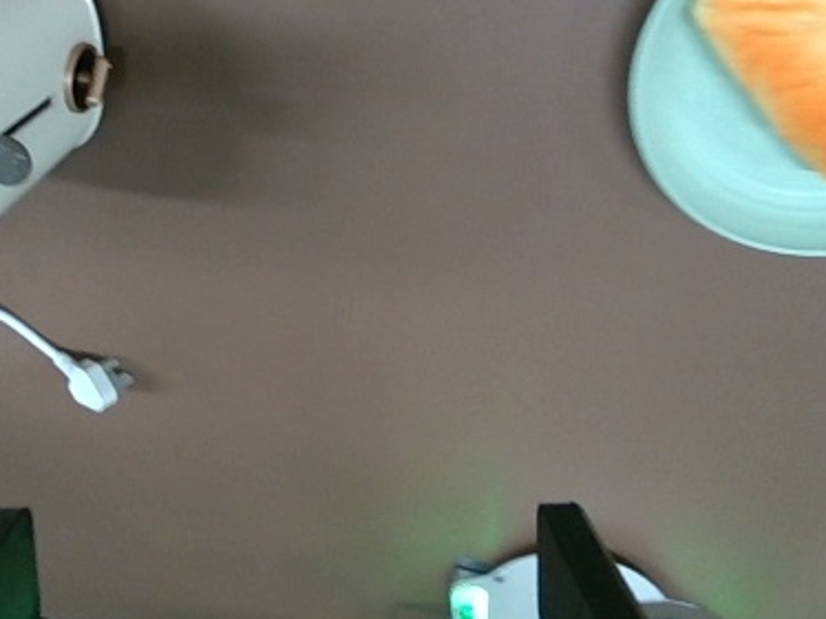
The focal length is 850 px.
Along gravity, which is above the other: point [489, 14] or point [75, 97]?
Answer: point [75, 97]
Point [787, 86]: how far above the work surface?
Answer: 0.041 m
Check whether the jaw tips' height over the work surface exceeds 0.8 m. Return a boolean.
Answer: false
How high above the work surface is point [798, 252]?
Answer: 0.018 m
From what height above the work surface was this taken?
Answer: 0.449 m
